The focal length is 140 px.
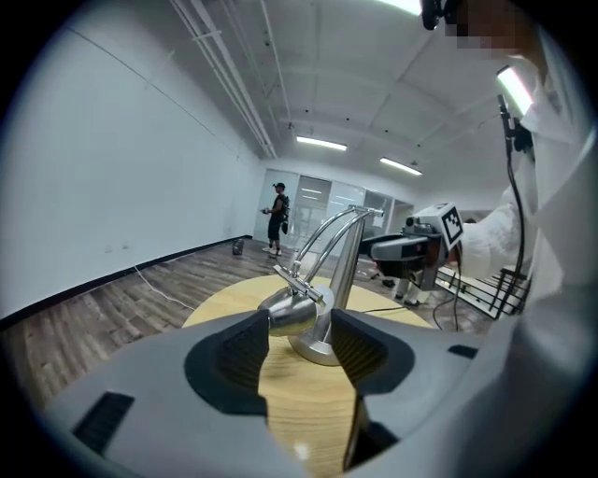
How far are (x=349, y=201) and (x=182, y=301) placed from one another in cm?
464.7

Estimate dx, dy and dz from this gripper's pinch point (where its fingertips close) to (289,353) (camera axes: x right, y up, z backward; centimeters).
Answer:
(-2.8, -13.3, -8.5)

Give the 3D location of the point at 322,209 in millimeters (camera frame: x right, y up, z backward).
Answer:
(692, 986, -4424)

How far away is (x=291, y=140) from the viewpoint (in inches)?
161.77

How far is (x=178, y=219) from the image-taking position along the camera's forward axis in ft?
5.73

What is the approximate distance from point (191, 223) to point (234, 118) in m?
2.38

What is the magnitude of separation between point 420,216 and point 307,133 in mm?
4831

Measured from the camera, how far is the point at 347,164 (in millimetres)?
4143

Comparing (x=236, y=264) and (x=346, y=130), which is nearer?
(x=236, y=264)

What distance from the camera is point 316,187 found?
14.249ft

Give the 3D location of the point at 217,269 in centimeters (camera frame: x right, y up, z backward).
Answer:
(-123.0, -42.7, -186.8)

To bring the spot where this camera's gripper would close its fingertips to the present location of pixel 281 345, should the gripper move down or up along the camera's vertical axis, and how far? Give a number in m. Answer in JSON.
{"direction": "down", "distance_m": 0.129}

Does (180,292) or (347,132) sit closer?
(180,292)

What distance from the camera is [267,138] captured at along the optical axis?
2.99 meters

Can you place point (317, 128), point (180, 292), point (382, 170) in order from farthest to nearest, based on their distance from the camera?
point (382, 170) > point (317, 128) > point (180, 292)

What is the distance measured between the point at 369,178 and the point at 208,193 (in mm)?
4549

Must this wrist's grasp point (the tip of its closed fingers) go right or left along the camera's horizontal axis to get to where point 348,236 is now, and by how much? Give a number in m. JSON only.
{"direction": "right", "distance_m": 0.068}

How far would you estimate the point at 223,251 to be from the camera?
8.724ft

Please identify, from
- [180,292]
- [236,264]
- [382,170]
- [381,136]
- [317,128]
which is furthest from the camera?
[382,170]

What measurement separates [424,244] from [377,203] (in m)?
4.92

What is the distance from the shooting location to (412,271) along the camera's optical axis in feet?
0.71

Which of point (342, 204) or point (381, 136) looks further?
point (342, 204)

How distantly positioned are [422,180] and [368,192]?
2.31 m

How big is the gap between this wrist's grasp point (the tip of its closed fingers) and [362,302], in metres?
0.39

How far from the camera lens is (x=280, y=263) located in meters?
2.79

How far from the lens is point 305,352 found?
7.52 inches

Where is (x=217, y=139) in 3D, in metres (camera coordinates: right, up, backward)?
(-1.566, 1.885, -2.070)
